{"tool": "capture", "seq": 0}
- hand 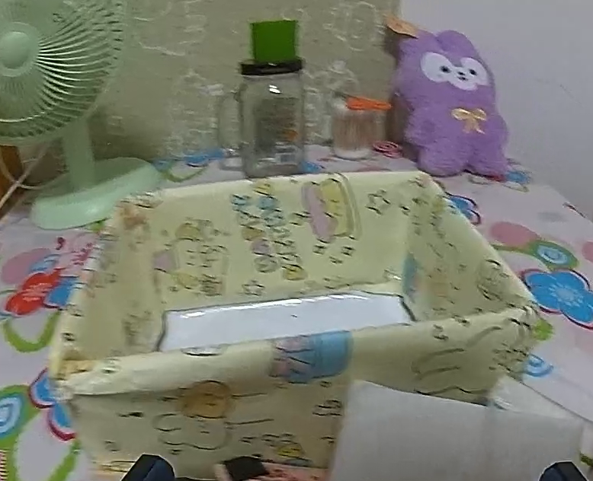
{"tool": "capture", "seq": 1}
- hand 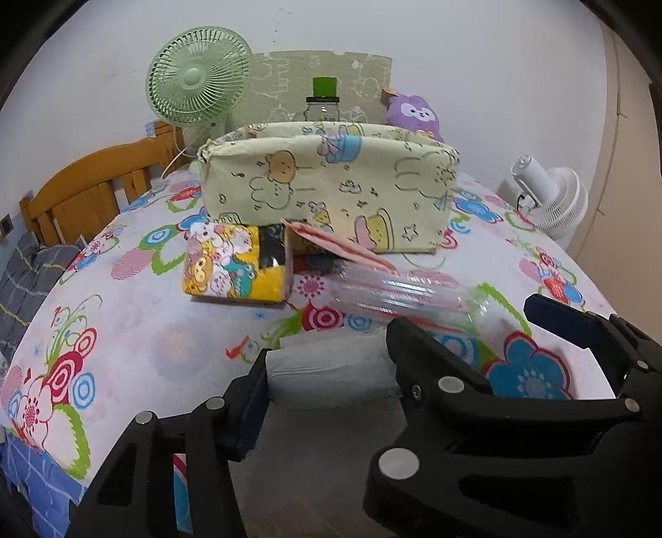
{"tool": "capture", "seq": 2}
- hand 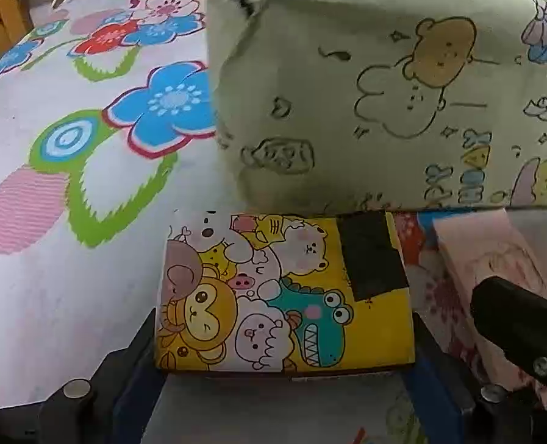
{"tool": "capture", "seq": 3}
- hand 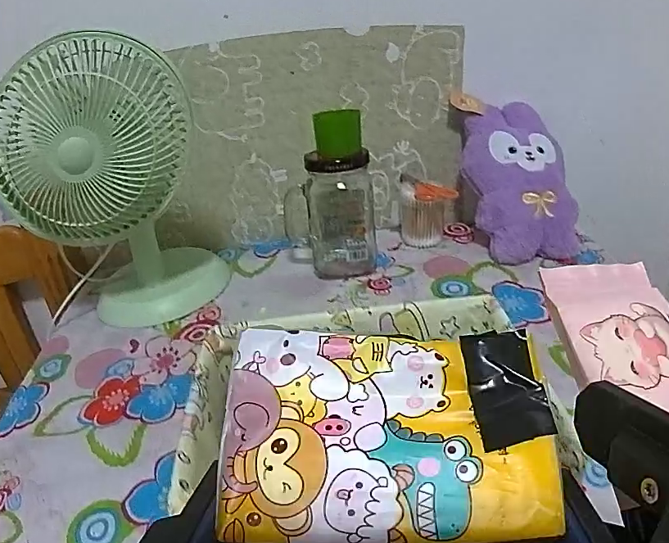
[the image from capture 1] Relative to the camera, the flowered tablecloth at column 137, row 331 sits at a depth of 141 millimetres.
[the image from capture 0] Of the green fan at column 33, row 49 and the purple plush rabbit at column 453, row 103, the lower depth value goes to the green fan.
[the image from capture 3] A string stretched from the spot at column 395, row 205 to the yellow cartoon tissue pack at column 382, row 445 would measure 613 millimetres.
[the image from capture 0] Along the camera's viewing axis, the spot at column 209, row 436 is 178 millimetres out.
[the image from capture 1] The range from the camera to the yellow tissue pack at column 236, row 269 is 153 millimetres.
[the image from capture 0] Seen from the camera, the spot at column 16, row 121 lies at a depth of 391 millimetres.
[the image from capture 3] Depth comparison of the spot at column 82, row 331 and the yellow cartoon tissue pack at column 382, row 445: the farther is the spot at column 82, row 331.
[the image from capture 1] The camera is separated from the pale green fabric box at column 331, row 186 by 168 millimetres.
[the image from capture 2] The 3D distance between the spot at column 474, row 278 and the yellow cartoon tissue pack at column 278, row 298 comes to 74 millimetres.
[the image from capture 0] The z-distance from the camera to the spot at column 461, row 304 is 227 millimetres.
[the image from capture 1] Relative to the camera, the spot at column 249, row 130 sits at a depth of 242 millimetres.
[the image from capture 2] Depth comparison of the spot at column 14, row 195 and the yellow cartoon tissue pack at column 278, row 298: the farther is the spot at column 14, row 195.
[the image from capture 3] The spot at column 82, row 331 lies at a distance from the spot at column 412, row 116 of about 491 millimetres.
